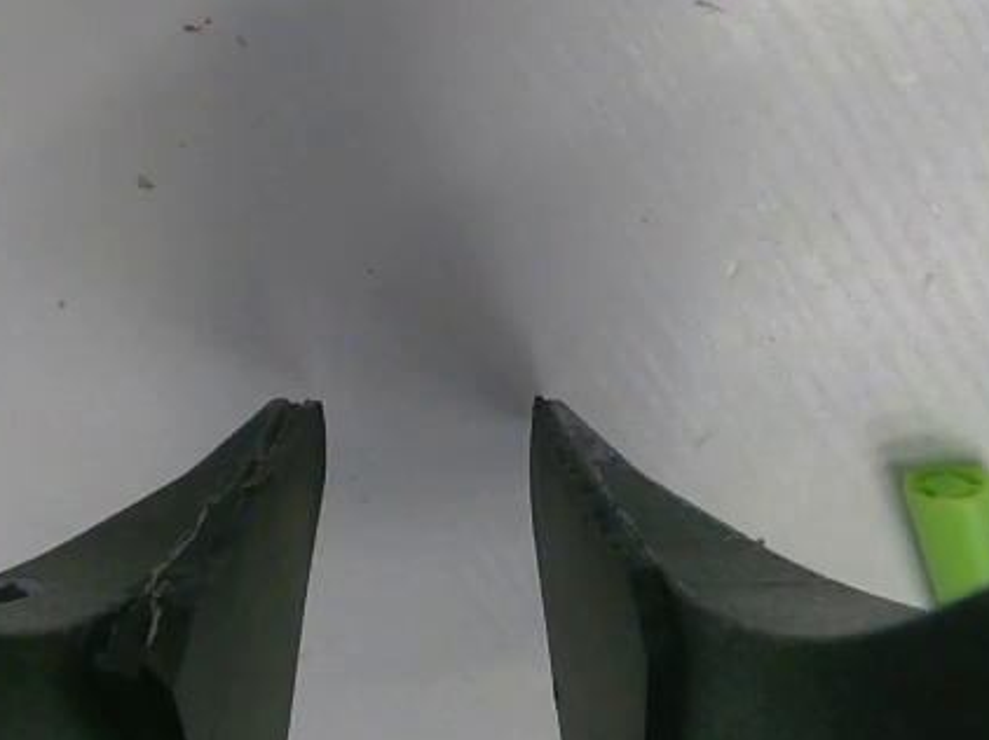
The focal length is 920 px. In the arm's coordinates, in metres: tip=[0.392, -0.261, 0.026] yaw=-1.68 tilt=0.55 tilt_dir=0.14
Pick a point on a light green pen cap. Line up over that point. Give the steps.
Light green pen cap: at (964, 521)
Where the gripper would land: (428, 398)
Gap right in the picture ≈ 0.084 m
Gap up in the picture ≈ -0.010 m
Picture right, in the arm's axes = (cos(yaw), sin(yaw)) = (cos(-1.68), sin(-1.68)) = (-0.109, -0.994)
Picture up, in the arm's axes = (-sin(yaw), cos(yaw)) = (0.994, -0.109)
Move = gap right · picture right + gap up · picture up = 0.084 · (-0.109, -0.994) + (-0.010) · (0.994, -0.109) = (-0.019, -0.082) m
Goal = tip + move = (0.392, -0.261) + (-0.019, -0.082) = (0.373, -0.343) m
Length of the move = √((-0.019)² + (-0.082)²) = 0.084 m
Lined up before the move (within 0.02 m)? 0.084 ≥ 0.02, so no
